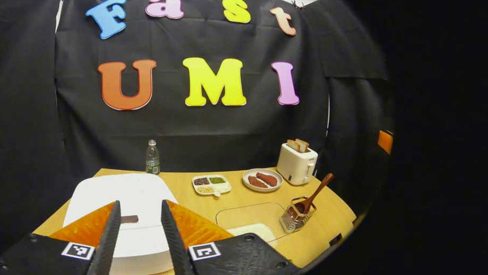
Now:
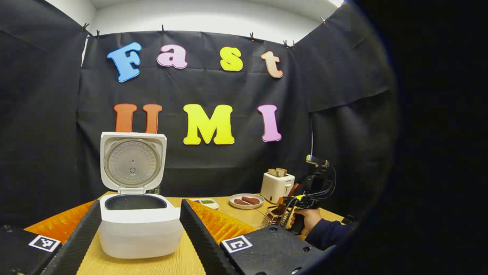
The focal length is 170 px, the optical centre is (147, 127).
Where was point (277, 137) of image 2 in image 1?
[295, 100]
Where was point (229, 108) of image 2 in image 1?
[239, 63]
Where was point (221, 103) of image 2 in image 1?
[229, 57]
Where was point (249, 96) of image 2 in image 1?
[261, 50]
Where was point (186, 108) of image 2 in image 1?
[186, 62]
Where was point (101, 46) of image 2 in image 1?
[78, 5]
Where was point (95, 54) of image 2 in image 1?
[71, 14]
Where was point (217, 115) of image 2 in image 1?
[224, 70]
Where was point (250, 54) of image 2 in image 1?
[257, 7]
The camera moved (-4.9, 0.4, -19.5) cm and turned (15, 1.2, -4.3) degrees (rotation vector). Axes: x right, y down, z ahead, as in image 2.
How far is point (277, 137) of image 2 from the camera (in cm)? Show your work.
Same point in image 1: (295, 100)
Lens distortion: too large to triangulate
Depth ≈ 96.5 cm
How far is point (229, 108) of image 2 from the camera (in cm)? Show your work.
Same point in image 1: (239, 63)
Lens distortion: too large to triangulate
Depth ≈ 110.1 cm
